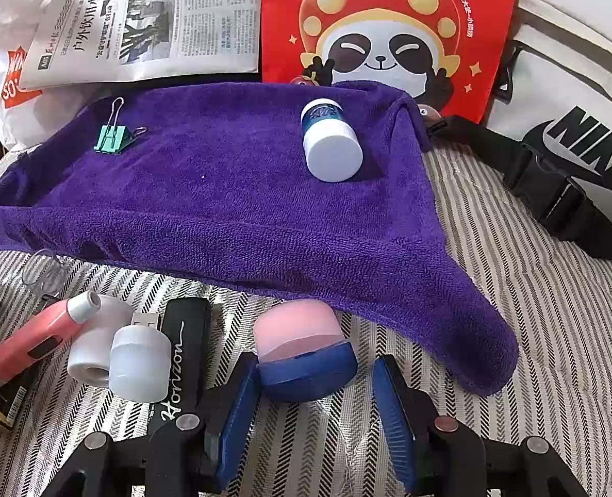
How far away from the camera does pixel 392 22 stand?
0.222 m

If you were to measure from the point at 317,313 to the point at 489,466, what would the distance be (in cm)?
8.0

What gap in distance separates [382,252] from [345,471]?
3.25 inches

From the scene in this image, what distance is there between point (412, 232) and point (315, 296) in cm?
5.0

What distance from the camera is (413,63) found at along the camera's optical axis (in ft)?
0.800

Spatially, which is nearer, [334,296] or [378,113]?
[334,296]

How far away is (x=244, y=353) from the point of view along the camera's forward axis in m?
0.108

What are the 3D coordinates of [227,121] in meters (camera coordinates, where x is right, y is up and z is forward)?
(-0.074, 0.121, 0.277)

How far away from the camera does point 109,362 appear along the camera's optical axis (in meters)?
0.093

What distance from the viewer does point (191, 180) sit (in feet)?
0.681

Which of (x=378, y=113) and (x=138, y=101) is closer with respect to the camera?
(x=378, y=113)

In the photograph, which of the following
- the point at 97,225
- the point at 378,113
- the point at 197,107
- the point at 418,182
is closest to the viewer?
the point at 97,225

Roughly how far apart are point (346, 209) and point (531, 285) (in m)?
0.125

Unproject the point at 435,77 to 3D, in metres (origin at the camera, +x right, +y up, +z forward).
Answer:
(0.118, 0.164, 0.249)

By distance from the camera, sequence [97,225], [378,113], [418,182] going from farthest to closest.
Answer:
[378,113] → [418,182] → [97,225]

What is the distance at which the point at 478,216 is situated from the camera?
0.201m

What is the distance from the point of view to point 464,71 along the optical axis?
0.237m

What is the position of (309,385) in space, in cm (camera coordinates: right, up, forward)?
(0.1, -4.7, 10.3)

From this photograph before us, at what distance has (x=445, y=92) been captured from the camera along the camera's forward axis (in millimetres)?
256

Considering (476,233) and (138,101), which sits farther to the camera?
(138,101)

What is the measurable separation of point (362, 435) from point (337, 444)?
0.40 inches

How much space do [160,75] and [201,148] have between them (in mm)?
123

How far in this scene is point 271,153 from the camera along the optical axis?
0.766ft
